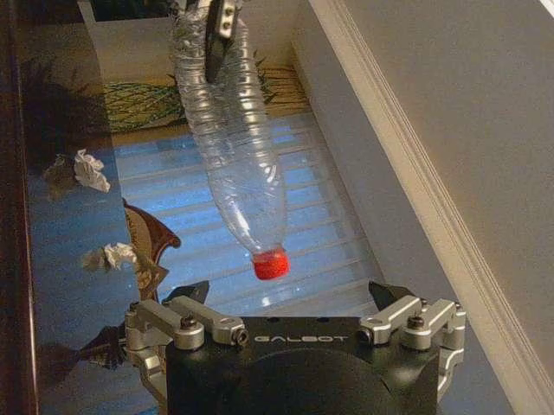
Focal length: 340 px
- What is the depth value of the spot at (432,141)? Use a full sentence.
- The estimated depth of the spot at (432,141) from the camera is 2.11 meters.
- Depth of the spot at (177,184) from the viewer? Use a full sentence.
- From where the picture was taken, the spot at (177,184) is about 2.84 meters away.
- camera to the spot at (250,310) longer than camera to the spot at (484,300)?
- Yes
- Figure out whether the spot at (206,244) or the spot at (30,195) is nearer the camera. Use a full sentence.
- Weighing the spot at (30,195) against the spot at (206,244) for camera distance, the nearer is the spot at (30,195).
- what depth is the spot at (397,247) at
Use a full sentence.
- The z-distance from the camera to the spot at (397,247) is 2.31 meters.
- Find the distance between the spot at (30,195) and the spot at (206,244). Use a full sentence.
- Measured in 3D, the distance from the spot at (30,195) to the spot at (206,244) is 2.45 meters.
